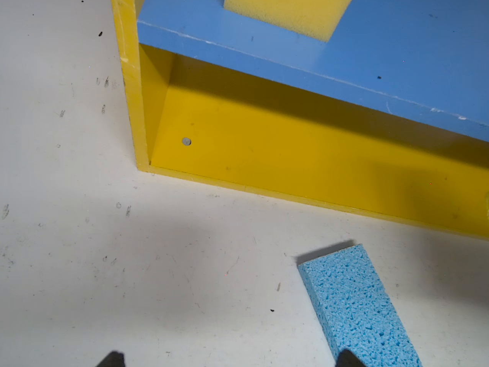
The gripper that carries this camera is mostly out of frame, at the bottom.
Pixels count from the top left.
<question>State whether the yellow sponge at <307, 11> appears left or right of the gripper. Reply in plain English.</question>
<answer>right</answer>
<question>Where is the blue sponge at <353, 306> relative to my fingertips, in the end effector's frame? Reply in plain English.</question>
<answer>Move the gripper 11.8 centimetres right, 9.4 centimetres down and 11.7 centimetres forward.</answer>
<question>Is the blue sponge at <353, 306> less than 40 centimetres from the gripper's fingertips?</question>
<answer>Yes</answer>
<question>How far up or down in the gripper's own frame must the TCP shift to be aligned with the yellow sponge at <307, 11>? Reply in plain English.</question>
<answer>It's 12.0 centimetres up.</answer>
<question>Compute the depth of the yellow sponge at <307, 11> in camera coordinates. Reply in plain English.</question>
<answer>Close to 15.4 centimetres.</answer>
